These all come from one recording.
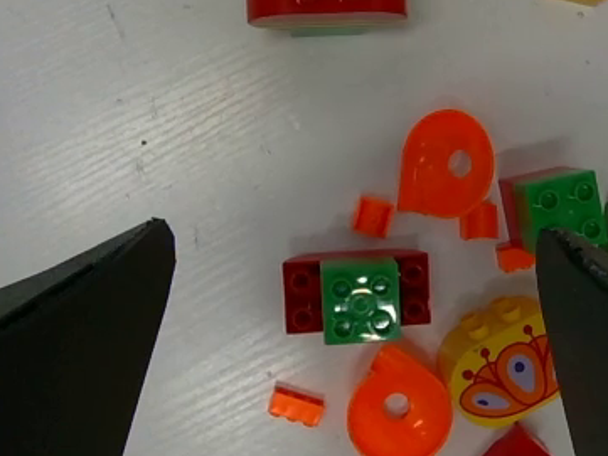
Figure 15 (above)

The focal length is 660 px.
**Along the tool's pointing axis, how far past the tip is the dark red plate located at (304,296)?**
5.2 cm

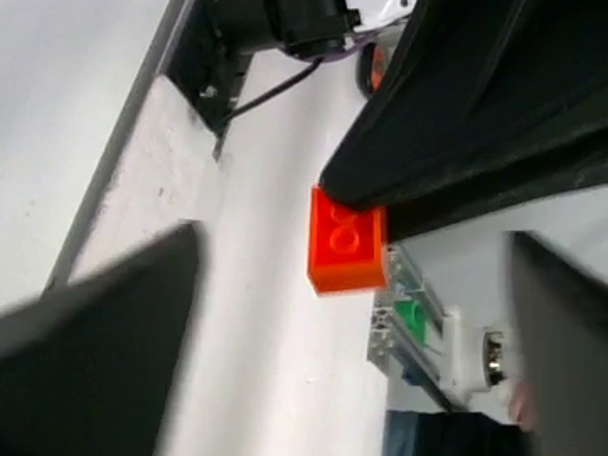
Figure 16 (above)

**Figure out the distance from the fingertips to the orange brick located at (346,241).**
0.5 cm

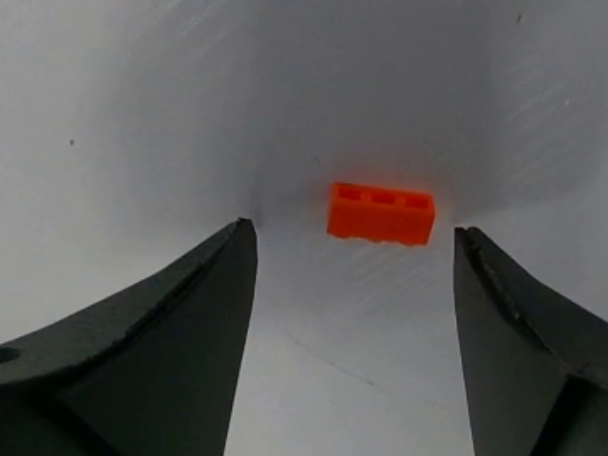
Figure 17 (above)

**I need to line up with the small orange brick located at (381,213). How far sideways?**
Right by 0.7 cm

